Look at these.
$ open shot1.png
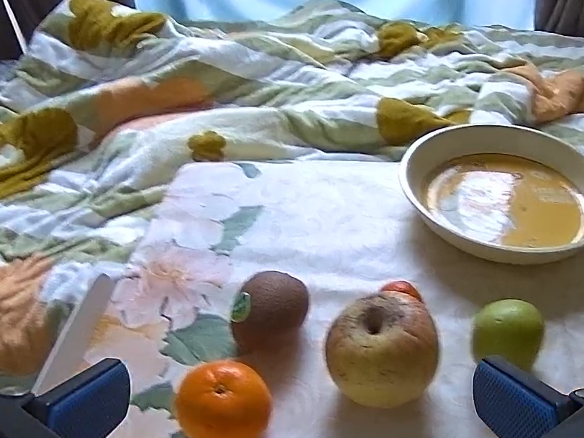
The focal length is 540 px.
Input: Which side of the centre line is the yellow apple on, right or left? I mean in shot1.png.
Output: right
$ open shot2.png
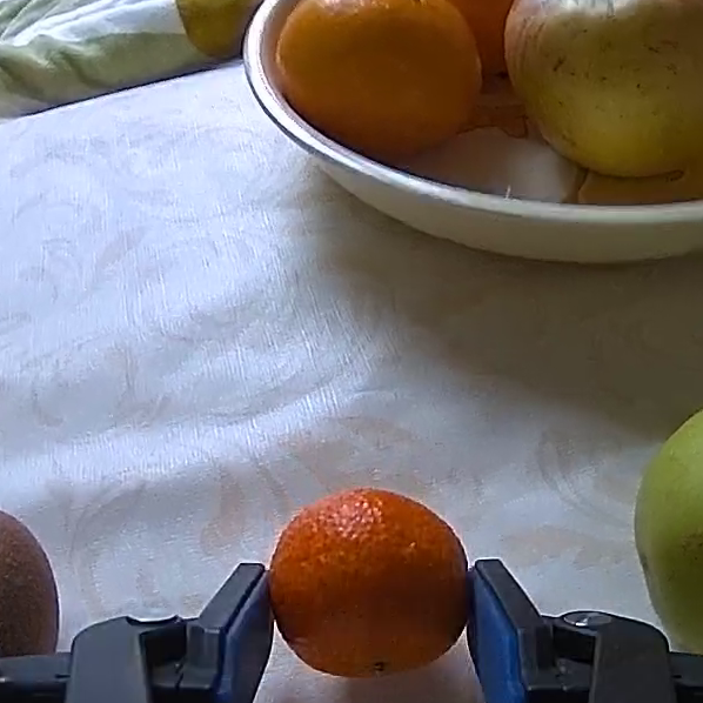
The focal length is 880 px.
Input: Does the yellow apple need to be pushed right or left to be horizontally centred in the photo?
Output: left
